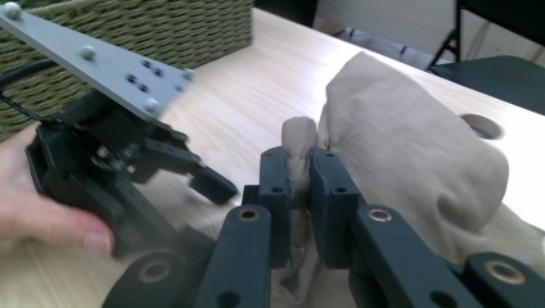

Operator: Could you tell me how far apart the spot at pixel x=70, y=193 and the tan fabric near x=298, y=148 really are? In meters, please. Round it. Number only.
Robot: 0.12
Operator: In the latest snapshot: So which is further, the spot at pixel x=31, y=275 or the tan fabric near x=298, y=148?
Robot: spot at pixel x=31, y=275
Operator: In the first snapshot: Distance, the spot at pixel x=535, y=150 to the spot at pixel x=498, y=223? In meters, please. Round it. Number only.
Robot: 0.19
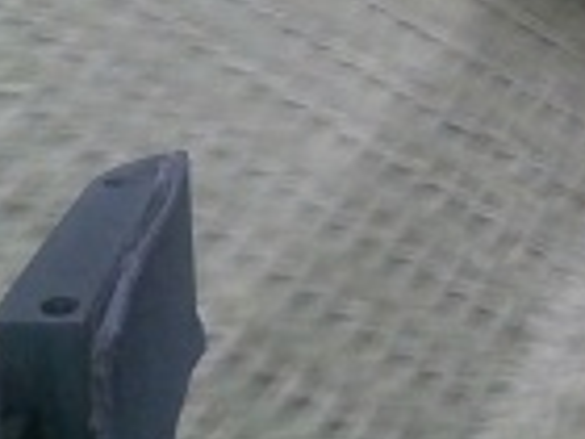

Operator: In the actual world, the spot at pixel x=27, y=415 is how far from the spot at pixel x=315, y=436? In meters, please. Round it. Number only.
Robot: 0.17
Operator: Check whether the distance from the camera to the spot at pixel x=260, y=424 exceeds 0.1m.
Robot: yes
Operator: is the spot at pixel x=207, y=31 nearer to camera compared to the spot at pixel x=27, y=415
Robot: no
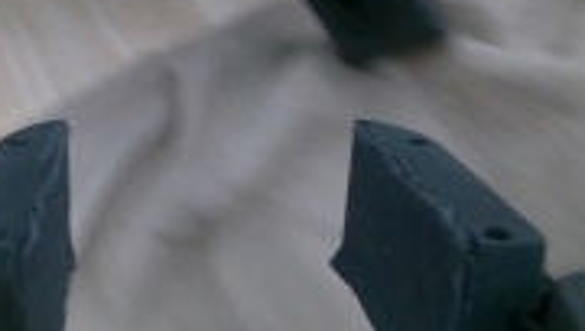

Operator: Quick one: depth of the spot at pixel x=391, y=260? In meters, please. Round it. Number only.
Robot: 0.09
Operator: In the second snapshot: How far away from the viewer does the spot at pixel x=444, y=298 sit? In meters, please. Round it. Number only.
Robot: 0.26
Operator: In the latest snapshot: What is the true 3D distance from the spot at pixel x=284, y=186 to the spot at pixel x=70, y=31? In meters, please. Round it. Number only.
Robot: 0.08
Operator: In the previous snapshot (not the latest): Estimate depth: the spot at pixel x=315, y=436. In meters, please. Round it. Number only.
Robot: 0.23
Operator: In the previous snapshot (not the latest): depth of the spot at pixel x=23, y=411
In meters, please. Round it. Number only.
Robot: 0.07
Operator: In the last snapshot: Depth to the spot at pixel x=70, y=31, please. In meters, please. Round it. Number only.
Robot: 0.19
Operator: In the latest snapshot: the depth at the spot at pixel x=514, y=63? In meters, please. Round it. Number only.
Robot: 0.20
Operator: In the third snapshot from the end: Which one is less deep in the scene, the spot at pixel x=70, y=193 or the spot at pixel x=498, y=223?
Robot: spot at pixel x=70, y=193
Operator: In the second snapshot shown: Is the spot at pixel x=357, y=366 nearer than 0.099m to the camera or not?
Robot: no
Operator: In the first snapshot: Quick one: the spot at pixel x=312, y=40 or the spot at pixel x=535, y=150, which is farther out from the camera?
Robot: spot at pixel x=312, y=40
